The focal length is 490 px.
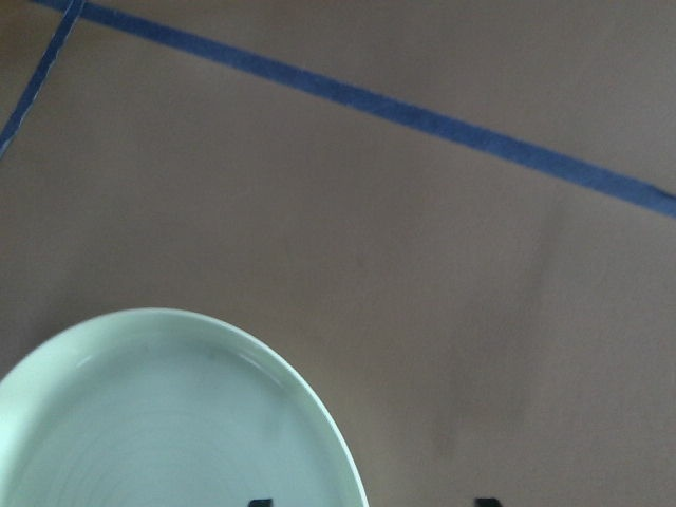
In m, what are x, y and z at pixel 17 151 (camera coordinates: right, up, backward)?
(-0.168, 0.055, -0.256)

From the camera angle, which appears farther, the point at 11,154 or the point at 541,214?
the point at 11,154

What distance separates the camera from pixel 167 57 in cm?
24.8

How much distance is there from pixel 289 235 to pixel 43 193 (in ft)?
0.433

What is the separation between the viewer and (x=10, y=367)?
23.9cm

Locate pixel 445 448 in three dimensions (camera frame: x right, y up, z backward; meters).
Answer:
(0.042, -0.076, -0.195)

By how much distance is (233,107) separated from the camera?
0.237m

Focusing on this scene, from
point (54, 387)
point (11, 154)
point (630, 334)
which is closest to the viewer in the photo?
point (630, 334)

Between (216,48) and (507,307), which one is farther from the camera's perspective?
(216,48)

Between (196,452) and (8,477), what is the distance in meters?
0.093

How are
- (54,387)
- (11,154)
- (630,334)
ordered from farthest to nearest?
1. (11,154)
2. (54,387)
3. (630,334)

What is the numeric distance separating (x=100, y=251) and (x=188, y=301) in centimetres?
5.3

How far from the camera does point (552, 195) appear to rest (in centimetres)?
20.5

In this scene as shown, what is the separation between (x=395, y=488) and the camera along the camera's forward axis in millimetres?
196

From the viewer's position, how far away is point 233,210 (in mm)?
228

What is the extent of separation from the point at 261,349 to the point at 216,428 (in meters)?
0.042

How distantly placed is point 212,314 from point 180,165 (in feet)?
0.243

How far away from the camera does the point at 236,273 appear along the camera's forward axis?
0.224 meters

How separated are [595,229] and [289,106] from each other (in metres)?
0.144

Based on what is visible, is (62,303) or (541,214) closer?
(541,214)

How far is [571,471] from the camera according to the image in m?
0.187

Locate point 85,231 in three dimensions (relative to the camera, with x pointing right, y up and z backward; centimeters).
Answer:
(-12.5, 1.2, -24.2)

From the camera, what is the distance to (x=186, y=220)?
23.2 cm
